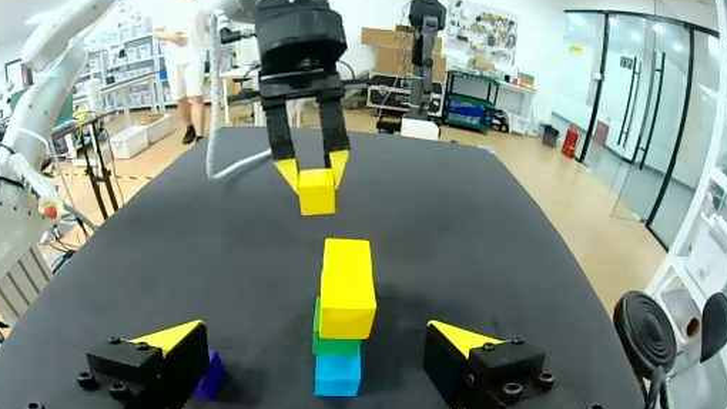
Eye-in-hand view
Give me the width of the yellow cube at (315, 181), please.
approximately 3.1 cm
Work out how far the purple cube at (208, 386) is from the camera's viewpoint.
approximately 17.6 cm
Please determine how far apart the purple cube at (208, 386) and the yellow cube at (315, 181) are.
approximately 19.0 cm
